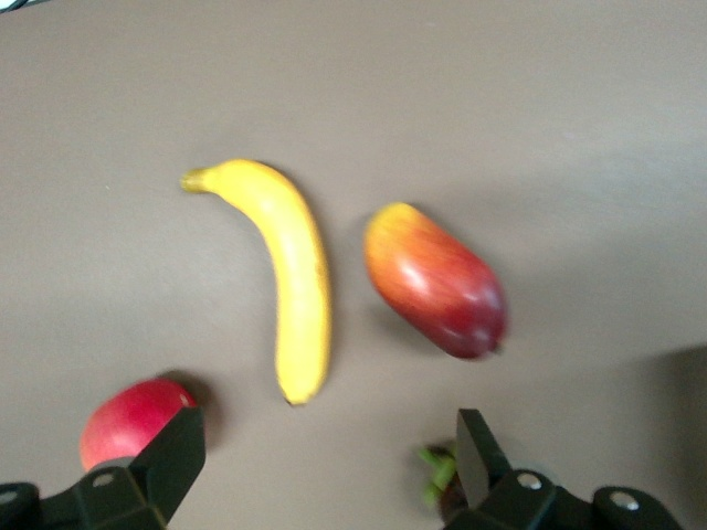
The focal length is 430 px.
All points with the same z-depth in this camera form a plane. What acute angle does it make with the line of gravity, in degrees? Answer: roughly 85 deg
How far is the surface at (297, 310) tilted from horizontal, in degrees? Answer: roughly 5 deg
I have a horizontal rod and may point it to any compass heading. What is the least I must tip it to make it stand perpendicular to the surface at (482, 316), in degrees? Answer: roughly 72 deg
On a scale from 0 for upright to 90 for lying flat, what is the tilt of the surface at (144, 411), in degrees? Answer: roughly 36 deg
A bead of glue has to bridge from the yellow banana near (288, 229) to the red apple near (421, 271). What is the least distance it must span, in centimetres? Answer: roughly 2.7 cm
